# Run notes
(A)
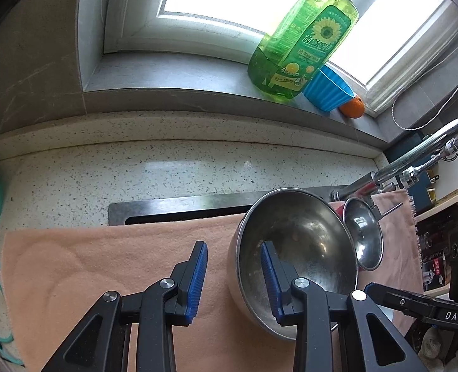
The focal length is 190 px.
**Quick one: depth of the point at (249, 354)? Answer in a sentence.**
I'd estimate 149 mm.

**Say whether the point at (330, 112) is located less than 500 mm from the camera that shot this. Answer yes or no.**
Yes

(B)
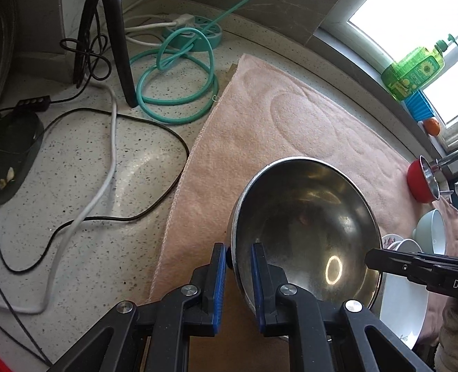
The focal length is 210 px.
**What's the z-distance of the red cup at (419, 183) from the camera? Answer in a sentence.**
It's roughly 313 mm from the lens.

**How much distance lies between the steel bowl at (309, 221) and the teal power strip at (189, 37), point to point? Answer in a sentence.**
It's about 340 mm.

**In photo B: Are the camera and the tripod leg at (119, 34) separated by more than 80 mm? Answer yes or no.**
Yes

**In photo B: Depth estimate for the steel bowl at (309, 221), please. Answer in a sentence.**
Its depth is about 182 mm.

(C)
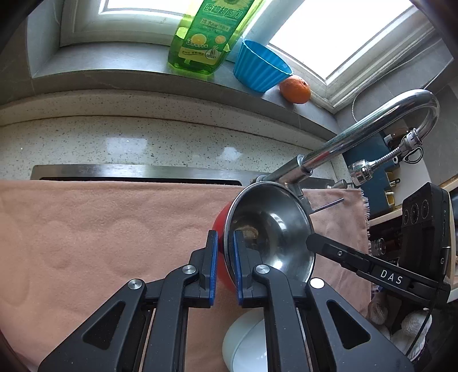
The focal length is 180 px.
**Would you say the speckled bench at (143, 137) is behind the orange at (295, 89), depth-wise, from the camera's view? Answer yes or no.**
No

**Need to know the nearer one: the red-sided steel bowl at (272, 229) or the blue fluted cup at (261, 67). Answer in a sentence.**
That would be the red-sided steel bowl.

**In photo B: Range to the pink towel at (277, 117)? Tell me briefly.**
Approximately 268 mm.

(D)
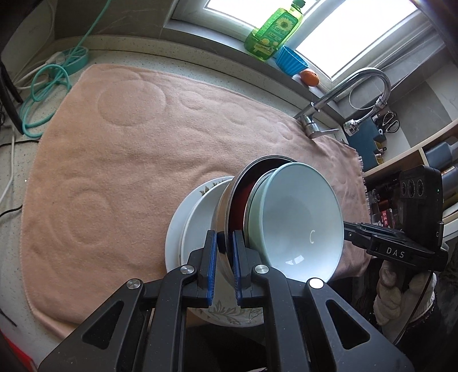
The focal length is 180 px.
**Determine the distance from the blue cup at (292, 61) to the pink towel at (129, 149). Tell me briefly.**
525 mm or so.

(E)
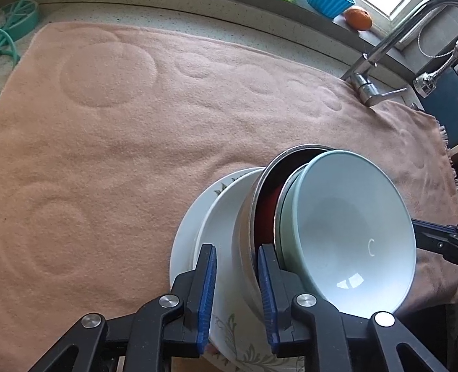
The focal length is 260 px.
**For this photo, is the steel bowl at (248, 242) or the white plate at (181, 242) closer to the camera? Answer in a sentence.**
The steel bowl is the nearer one.

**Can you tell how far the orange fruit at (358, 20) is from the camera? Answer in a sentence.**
It's about 473 mm away.

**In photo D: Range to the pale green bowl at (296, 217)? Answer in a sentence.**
Its depth is about 163 mm.

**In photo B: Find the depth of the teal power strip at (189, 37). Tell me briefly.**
About 294 mm from the camera.

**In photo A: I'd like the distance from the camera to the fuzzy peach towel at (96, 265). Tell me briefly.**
144 mm from the camera.

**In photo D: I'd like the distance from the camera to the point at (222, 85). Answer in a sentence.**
It's about 408 mm away.

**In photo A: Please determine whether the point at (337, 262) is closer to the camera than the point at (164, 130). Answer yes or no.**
Yes

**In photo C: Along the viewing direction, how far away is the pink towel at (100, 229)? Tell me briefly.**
About 152 mm from the camera.

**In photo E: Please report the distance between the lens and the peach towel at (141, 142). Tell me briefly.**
Approximately 242 mm.

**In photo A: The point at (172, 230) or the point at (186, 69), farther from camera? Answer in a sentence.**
The farther one is the point at (186, 69).

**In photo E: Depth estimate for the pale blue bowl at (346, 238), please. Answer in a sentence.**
Its depth is about 166 mm.

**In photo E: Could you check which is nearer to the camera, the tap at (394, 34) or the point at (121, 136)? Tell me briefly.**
The point at (121, 136).

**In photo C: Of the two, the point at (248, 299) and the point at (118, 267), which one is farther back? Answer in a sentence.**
The point at (118, 267) is farther.

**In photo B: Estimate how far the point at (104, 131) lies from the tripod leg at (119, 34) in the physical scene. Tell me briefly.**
approx 117 mm

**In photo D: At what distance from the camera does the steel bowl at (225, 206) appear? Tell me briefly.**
Around 126 mm.

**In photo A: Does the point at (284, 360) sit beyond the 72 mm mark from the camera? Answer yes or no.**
Yes

